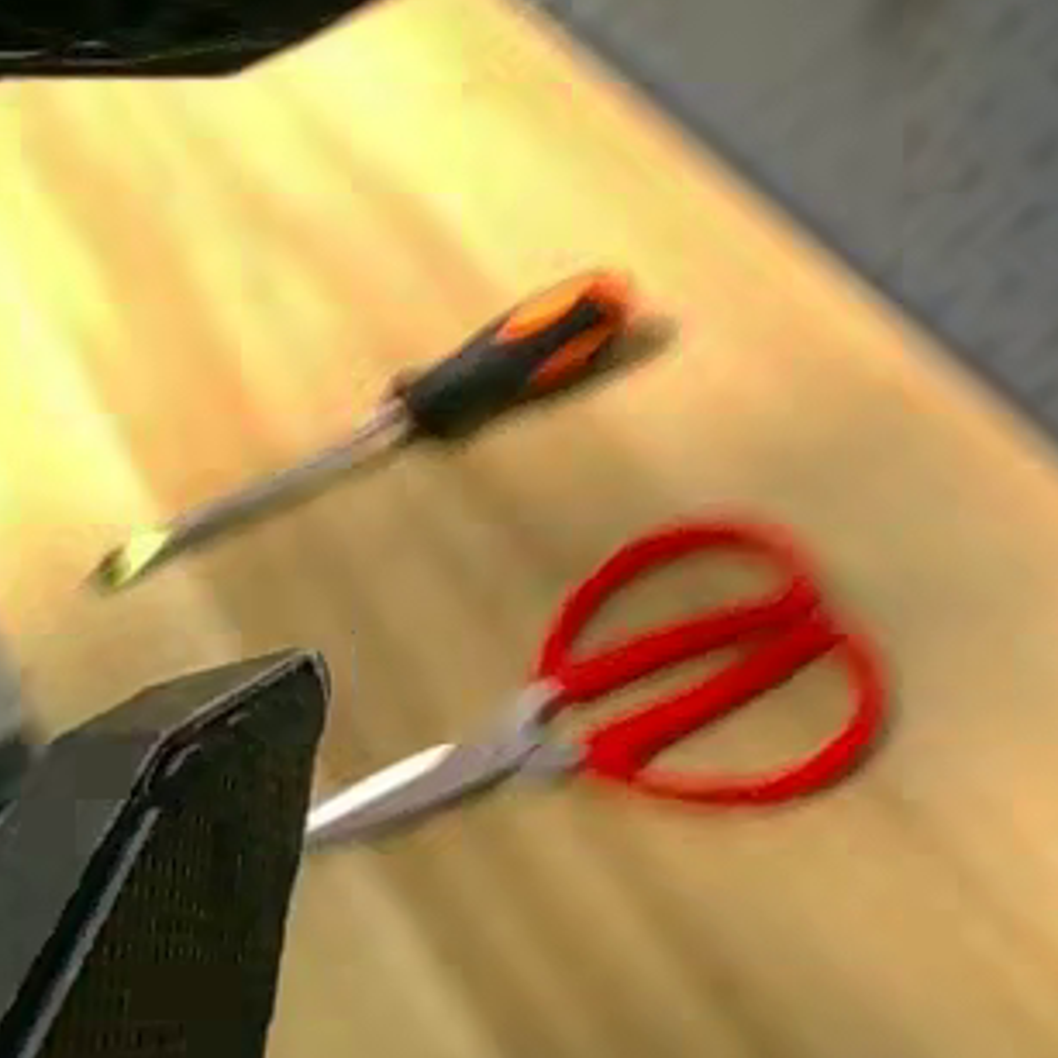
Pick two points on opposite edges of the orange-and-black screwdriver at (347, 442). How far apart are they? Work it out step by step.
Actual size ≈ 19.1 cm
Opposite edges: (98, 568), (631, 301)
Apparent size = √((631 − 98)² + (568 − 301)²) = 596 px
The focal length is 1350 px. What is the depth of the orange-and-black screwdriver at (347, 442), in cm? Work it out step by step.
Distance from the camera = focal length × actual size ÷ apparent size = 1350 × 19.1 ÷ 596 = 43.3 cm
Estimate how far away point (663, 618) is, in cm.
38.6
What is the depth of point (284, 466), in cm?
42.6
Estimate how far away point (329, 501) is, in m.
0.417
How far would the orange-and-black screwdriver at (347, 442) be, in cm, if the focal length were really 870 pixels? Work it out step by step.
Distance from the camera = focal length × actual size ÷ apparent size = 870 × 19.1 ÷ 596 = 27.9 cm
